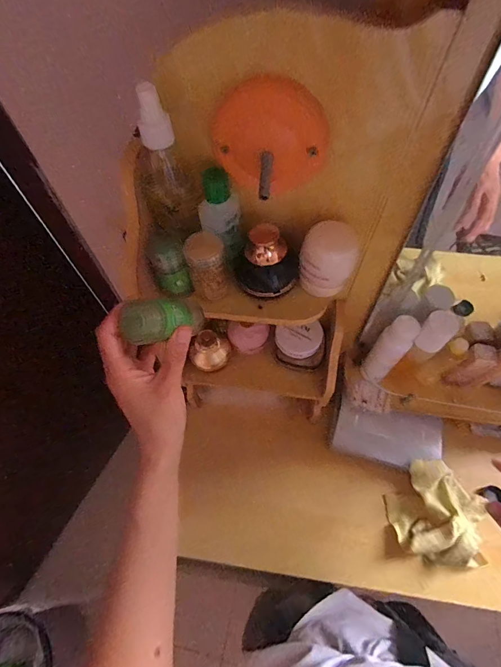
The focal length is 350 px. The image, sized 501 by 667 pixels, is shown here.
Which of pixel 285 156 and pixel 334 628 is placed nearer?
pixel 285 156

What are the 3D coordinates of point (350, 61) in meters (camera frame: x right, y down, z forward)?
(0.076, -0.208, 0.267)

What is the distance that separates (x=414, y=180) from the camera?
327 millimetres

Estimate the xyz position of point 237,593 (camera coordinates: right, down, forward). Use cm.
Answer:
(-2.1, 41.3, 55.6)

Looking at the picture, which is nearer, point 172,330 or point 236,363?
point 172,330

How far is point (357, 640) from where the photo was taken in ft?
1.261

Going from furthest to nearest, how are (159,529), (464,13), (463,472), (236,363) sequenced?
1. (463,472)
2. (236,363)
3. (159,529)
4. (464,13)

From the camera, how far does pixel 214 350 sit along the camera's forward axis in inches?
20.76

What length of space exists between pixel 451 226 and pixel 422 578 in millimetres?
590

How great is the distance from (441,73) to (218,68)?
16.8 cm

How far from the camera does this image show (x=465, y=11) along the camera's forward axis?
0.726 feet

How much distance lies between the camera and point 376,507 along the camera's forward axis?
1.974ft

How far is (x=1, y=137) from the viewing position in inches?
17.90

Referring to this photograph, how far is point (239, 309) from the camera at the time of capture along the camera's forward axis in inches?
15.67

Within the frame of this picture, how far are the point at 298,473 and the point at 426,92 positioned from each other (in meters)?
0.572

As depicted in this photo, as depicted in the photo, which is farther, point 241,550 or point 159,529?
point 241,550

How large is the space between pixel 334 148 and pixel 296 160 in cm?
3.5

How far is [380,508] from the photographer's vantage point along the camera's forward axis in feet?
1.977

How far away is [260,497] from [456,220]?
0.596 m

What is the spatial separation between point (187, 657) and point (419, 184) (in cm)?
66.6

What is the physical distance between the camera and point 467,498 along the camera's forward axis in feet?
2.002

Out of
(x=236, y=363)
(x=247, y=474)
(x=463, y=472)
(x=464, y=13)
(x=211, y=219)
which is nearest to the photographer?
(x=464, y=13)

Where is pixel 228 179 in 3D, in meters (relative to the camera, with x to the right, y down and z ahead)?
(-0.021, -0.147, 0.335)
